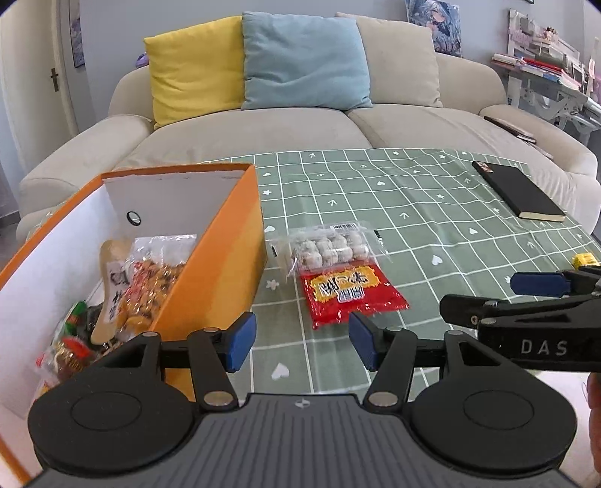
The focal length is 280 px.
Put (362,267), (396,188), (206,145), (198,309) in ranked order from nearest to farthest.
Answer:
(198,309) < (362,267) < (396,188) < (206,145)

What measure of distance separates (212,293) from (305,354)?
99mm

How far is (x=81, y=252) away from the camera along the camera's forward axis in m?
0.25

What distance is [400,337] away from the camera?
0.09 metres

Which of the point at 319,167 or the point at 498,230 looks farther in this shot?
the point at 319,167

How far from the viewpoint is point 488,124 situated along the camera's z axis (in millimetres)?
783

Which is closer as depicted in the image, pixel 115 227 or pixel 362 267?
pixel 362 267

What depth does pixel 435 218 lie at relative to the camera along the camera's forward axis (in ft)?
1.21

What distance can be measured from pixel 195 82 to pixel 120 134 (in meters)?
0.33

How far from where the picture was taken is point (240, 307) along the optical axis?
0.24m

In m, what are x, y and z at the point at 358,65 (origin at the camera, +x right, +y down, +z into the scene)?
(0.196, -0.638, 0.803)

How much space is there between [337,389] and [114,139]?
95.3cm

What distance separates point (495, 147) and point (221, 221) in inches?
31.06

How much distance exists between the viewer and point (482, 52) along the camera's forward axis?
3.339 feet

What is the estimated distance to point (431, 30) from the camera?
2.811 ft

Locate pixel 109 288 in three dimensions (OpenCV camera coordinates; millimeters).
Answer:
(-161, 31, 192)

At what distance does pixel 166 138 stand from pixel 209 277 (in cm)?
72.0

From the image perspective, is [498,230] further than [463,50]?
No

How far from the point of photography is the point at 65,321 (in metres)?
0.20

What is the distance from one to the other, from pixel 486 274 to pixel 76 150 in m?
1.01

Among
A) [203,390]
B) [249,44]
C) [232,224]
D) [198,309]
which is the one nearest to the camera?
[203,390]

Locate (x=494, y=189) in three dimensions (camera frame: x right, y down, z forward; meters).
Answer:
(0.374, -0.120, 0.444)

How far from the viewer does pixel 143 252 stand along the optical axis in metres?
0.22
